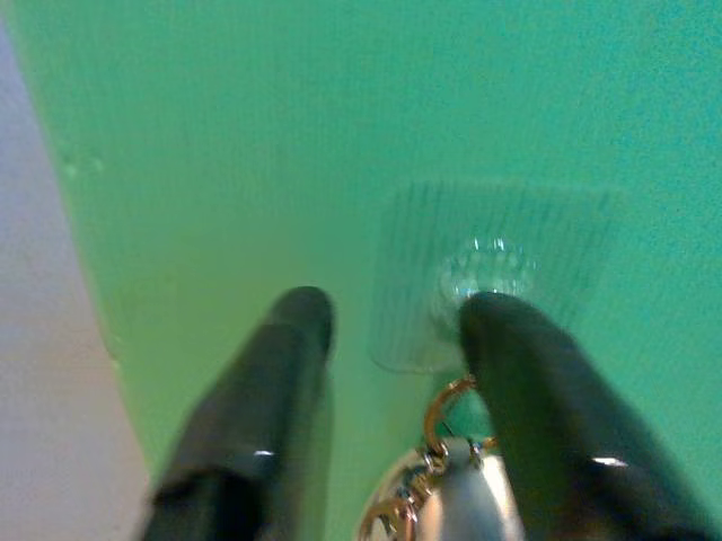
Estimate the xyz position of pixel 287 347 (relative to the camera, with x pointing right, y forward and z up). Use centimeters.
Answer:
(-1.4, 8.4, -1.4)

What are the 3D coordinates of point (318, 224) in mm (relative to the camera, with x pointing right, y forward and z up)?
(-10, 98, 10)

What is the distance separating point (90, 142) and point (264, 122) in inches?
1.28

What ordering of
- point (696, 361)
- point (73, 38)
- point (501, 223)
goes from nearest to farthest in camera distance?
point (73, 38) → point (501, 223) → point (696, 361)

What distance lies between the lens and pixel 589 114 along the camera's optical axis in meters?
0.087

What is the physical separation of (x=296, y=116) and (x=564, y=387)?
0.066 meters

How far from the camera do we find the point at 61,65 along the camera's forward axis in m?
0.077

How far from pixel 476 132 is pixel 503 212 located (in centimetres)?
1.8

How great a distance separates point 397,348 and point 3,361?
105 millimetres

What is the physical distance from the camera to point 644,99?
86 millimetres

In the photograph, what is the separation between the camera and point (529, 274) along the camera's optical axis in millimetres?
102

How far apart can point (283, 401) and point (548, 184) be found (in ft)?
0.220

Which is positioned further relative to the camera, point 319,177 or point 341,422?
point 341,422

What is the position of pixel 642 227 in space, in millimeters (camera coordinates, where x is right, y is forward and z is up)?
(60, 99, 9)

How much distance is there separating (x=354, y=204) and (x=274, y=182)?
17mm

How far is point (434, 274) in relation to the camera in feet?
0.337

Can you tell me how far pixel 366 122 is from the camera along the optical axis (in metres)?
0.087

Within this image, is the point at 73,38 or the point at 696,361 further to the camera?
the point at 696,361

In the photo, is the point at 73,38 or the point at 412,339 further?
the point at 412,339

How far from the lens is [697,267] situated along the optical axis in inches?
4.15

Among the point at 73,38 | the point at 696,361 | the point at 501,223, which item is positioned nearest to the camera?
the point at 73,38

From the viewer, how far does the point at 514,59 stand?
8.1 cm

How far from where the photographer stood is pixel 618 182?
0.307 feet
